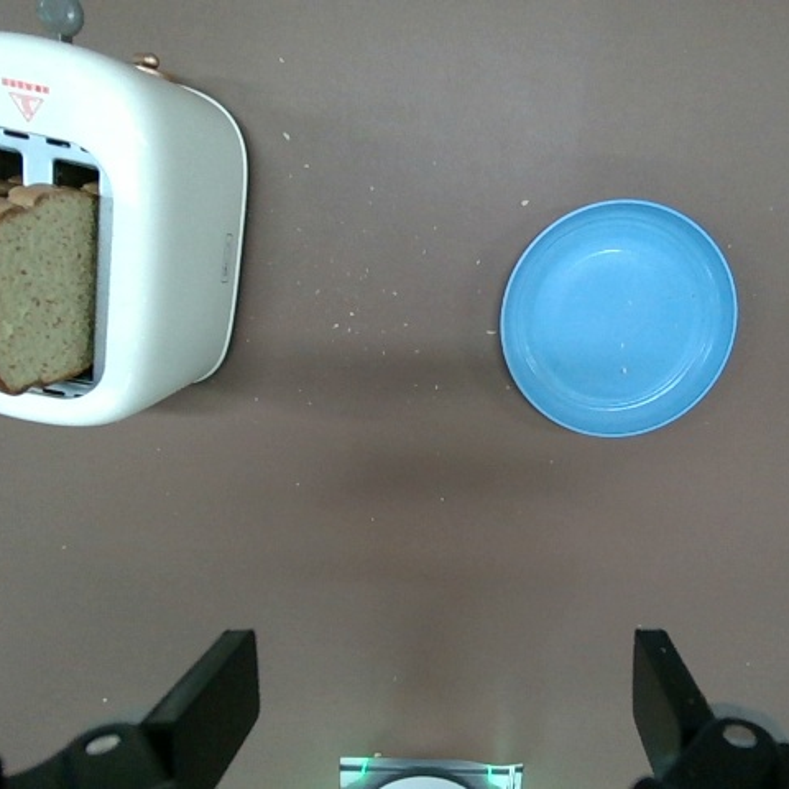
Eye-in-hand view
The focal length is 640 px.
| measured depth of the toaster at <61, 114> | 14 in. |
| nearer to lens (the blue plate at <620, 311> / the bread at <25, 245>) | The bread. |
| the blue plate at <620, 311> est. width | 8 in. |
